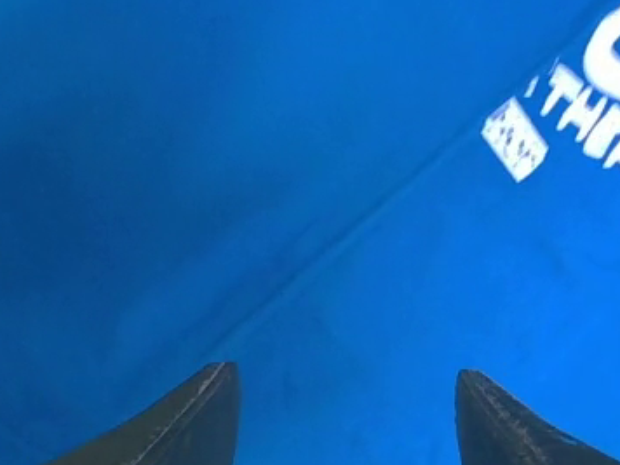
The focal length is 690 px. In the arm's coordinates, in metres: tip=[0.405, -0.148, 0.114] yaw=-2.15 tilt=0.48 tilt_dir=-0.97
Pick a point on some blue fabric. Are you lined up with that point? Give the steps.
Blue fabric: at (199, 145)
Spot straight below the gripper: (294, 237)
Gap right in the image ≈ -0.029 m
Gap up in the image ≈ 0.034 m
Image right, in the arm's axes = (cos(yaw), sin(yaw)) = (cos(-2.15), sin(-2.15)) = (-0.547, -0.837)
Image up, in the arm's axes = (-sin(yaw), cos(yaw)) = (0.837, -0.547)
Move = gap right × image right + gap up × image up = -0.029 × (-0.547, -0.837) + 0.034 × (0.837, -0.547) = (0.044, 0.006) m
New position = tip + move = (0.405, -0.148) + (0.044, 0.006) = (0.449, -0.142) m
Distance to move = √(0.044² + 0.006²) = 0.044 m
Lined up (within 0.02 m)? 0.044 ≥ 0.02, so no
